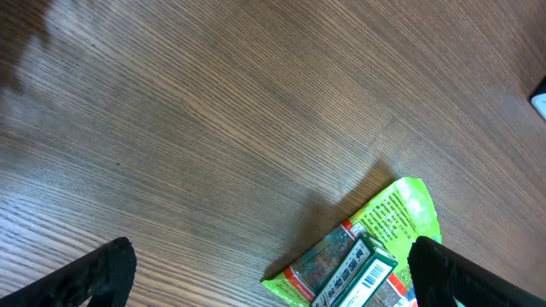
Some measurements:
The image puts the point at x=524, y=19 at a depth of 27 centimeters.
In this photo, of the point at x=251, y=123 and the point at x=502, y=268, the more distant one is the point at x=502, y=268.
Along the camera's viewing axis, the point at x=431, y=34 is 25 centimeters out.
Taking depth into account, the point at x=524, y=19 and the point at x=37, y=248 are 48 centimeters apart.
Measured from the camera, the farther of the point at x=37, y=248 and the point at x=406, y=90 is the point at x=406, y=90.
From where the picture was taken, the point at x=252, y=198 is about 25 centimeters away.
Measured in 3D, the distance from the point at x=502, y=268 to the point at x=406, y=90 is 31 centimeters.
